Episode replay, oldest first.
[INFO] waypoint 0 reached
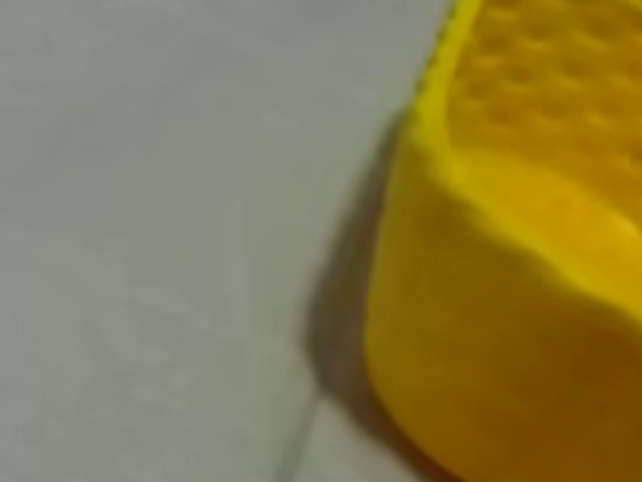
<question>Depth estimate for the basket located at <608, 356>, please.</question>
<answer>about 27.0 centimeters</answer>
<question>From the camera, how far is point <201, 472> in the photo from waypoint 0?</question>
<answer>about 31.2 centimeters</answer>
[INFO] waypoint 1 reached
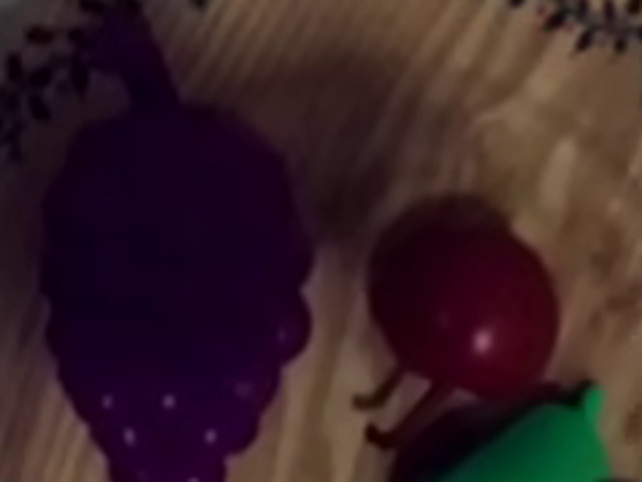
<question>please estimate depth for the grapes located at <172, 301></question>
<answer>about 23.1 centimeters</answer>
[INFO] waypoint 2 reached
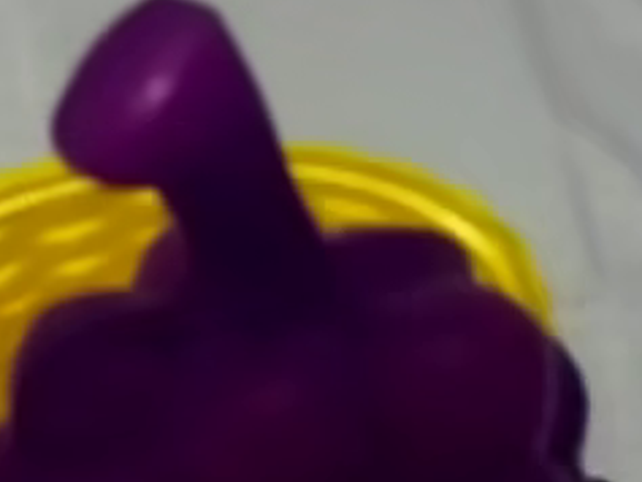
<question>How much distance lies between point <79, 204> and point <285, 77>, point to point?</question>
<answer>about 14.8 centimeters</answer>
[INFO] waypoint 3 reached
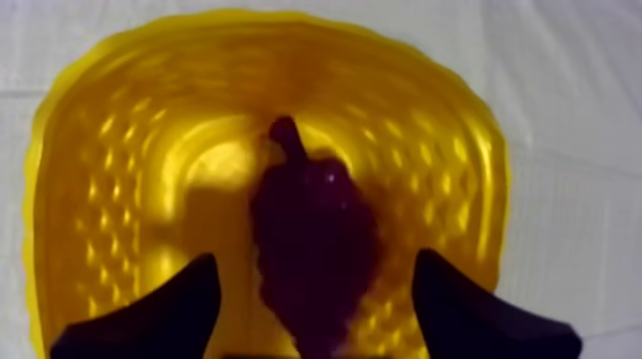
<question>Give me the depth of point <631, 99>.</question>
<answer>about 28.9 centimeters</answer>
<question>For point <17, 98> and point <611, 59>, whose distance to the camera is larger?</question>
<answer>point <611, 59></answer>
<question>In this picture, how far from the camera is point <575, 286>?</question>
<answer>about 27.9 centimeters</answer>
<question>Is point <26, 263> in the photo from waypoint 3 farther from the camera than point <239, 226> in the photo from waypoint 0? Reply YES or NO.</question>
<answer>NO</answer>
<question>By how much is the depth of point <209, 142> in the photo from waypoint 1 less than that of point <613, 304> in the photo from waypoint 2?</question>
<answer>14.2 centimeters</answer>
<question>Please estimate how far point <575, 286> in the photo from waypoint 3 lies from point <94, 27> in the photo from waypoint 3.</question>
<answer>about 43.9 centimeters</answer>
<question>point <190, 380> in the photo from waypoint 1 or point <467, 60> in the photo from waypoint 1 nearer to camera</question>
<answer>point <190, 380> in the photo from waypoint 1</answer>
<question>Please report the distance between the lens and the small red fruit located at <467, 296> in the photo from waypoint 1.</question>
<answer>about 25.8 centimeters</answer>
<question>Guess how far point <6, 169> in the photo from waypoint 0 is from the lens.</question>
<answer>about 37.5 centimeters</answer>
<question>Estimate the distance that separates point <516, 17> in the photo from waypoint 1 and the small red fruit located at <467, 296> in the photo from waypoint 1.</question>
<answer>about 8.5 centimeters</answer>
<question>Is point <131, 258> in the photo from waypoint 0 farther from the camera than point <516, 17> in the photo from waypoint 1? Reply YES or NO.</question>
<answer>YES</answer>
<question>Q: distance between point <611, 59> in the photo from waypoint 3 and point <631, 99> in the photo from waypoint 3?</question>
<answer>about 5.0 centimeters</answer>
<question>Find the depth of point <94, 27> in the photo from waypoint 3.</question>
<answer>about 19.2 centimeters</answer>
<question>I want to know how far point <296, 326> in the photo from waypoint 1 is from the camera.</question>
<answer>about 24.5 centimeters</answer>
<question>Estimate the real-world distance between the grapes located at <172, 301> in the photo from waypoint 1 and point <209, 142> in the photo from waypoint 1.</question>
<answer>about 3.7 centimeters</answer>
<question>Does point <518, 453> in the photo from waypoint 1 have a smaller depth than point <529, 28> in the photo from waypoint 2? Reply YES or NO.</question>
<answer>YES</answer>
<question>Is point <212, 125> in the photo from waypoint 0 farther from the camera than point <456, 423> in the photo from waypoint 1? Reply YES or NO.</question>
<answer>YES</answer>
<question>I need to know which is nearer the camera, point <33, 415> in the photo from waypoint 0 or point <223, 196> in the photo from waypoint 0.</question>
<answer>point <33, 415> in the photo from waypoint 0</answer>
